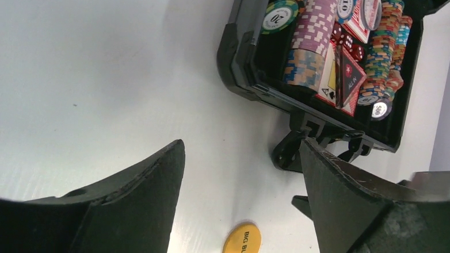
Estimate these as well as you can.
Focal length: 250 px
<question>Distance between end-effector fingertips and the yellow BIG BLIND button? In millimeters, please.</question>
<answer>150</answer>
